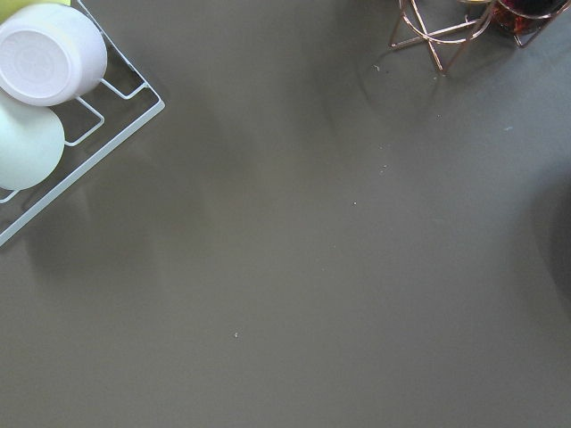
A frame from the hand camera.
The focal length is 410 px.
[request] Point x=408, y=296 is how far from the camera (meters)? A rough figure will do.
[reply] about 0.40 m
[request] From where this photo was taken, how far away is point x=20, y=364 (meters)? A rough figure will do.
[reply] about 0.40 m
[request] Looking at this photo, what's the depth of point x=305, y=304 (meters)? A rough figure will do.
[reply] about 0.40 m
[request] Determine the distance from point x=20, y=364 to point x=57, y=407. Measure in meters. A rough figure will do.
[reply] about 0.06 m
